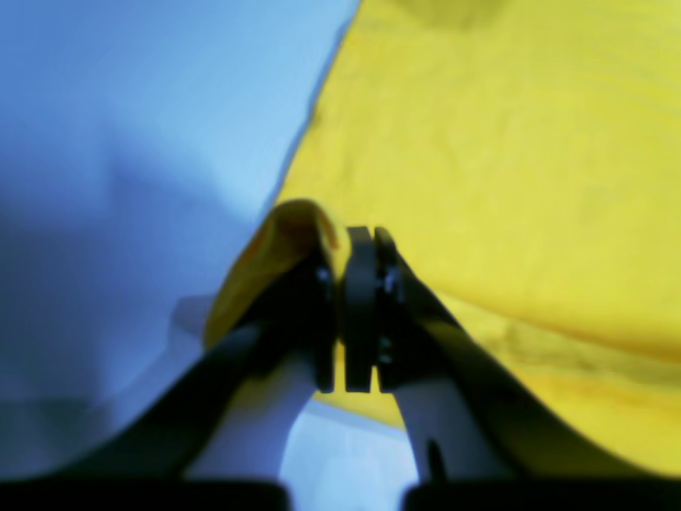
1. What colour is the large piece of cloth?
Yellow
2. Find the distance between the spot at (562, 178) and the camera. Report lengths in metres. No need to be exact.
I'd estimate 0.22 meters.
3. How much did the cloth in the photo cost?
Can't tell from the photo
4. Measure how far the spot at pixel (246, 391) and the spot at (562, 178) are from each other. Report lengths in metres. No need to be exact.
They're about 0.22 meters apart.
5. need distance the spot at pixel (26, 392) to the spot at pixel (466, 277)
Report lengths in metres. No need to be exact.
About 0.19 meters.
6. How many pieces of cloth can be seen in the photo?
There is one piece of cloth.
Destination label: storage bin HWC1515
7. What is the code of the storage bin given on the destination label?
HWC1515
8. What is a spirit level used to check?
A spirit level is used to check whether a surface is perfectly horizontal or vertical.
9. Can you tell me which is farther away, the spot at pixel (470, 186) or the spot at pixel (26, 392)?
The spot at pixel (470, 186) is farther.
